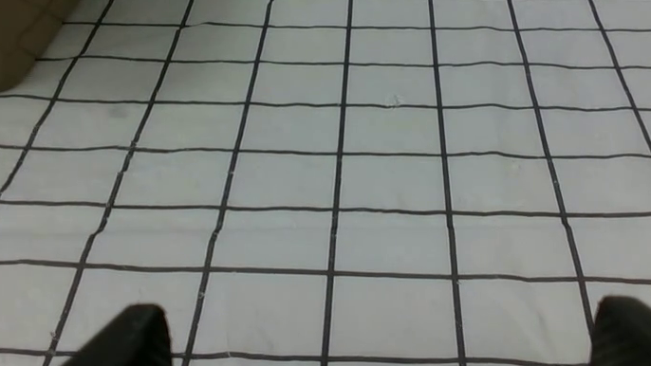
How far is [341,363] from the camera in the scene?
0.30 m

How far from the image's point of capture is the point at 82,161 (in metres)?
0.40

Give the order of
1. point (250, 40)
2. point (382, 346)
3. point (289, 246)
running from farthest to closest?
point (250, 40) > point (289, 246) > point (382, 346)

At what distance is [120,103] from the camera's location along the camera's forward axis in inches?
16.99

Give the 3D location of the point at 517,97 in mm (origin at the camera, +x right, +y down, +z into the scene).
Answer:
(95, -43, 423)

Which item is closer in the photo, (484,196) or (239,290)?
(239,290)

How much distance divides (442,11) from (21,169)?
24.7 centimetres

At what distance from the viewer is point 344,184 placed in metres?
0.38

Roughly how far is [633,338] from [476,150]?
29.2cm

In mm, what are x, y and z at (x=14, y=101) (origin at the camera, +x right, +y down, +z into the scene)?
(-155, -41, 436)

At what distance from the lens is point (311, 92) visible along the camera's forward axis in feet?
1.42

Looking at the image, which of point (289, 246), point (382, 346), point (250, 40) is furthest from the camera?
point (250, 40)

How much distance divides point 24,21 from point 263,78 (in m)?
0.12

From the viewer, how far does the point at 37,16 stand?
1.480 feet

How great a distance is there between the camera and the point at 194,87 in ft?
1.45

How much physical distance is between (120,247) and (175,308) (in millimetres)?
42

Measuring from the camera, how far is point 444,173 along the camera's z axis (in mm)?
379

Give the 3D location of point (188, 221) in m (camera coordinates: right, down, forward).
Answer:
(-0.057, 0.016, 0.360)

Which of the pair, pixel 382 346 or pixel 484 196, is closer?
pixel 382 346

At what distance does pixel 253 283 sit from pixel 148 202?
0.07 meters

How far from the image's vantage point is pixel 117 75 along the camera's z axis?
1.487ft

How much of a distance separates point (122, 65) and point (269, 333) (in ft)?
0.68

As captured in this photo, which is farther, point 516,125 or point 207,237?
point 516,125
